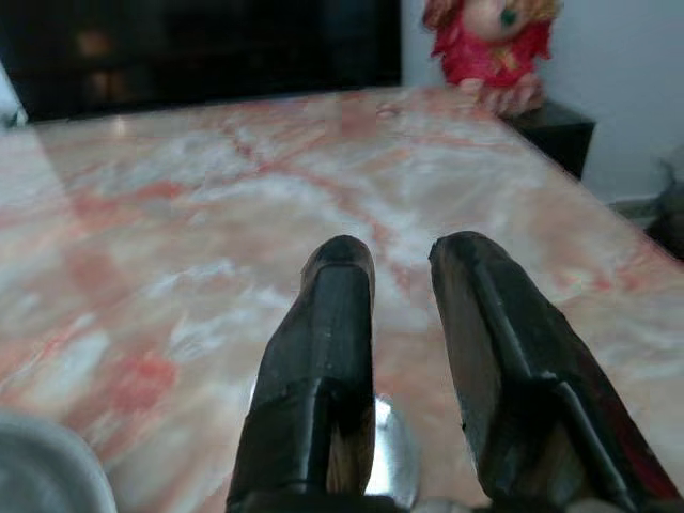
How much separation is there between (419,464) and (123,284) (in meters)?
0.253

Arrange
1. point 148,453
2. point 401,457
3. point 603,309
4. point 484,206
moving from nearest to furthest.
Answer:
1. point 401,457
2. point 148,453
3. point 603,309
4. point 484,206

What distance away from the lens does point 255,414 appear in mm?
64

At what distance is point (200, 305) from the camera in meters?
0.293

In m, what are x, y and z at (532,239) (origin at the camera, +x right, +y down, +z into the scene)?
(0.145, -0.009, 0.319)

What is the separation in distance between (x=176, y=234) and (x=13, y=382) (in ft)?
0.551

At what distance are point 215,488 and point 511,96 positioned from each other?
116.0 centimetres

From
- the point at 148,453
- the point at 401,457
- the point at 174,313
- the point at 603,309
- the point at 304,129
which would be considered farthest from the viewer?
the point at 304,129

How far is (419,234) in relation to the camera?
341 mm

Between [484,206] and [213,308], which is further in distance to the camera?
[484,206]

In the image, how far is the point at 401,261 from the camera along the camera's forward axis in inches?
12.31

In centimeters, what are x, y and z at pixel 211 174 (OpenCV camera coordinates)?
(-15.1, -9.0, 49.6)

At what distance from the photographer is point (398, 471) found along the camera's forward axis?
0.176 m

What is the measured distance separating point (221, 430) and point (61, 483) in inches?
2.62

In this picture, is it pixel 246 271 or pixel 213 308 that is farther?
pixel 246 271

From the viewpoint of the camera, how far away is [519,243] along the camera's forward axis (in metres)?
0.316

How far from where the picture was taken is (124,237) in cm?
38.6

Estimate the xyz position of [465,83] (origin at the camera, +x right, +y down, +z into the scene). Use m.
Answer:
(0.330, -0.444, 1.115)

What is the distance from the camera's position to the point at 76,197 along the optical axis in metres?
0.478

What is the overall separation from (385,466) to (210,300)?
0.562ft

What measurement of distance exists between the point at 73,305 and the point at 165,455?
0.164m

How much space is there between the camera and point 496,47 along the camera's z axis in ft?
3.547

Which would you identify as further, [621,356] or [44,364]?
[44,364]
